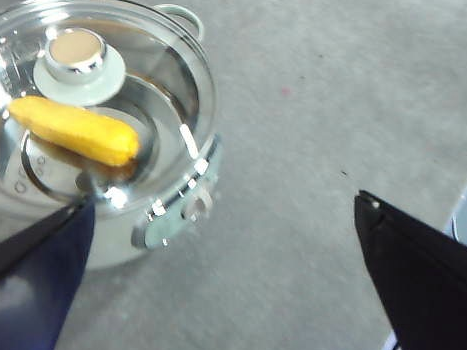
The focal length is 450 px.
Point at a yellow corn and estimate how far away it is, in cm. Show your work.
Location: (105, 140)
Endpoints: (8, 107), (138, 150)
Span in pixels = √((138 - 8)² + (150 - 107)²) = 137 px
Physical span ≈ 13.0 cm
Depth = focal length × physical span / span in pixels = 450 × 13.0 / 137 = 42.7 cm
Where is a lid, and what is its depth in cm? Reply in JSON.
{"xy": [108, 55], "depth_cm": 36.9}
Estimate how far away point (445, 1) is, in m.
0.748
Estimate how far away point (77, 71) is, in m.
0.345
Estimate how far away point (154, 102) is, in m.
0.509
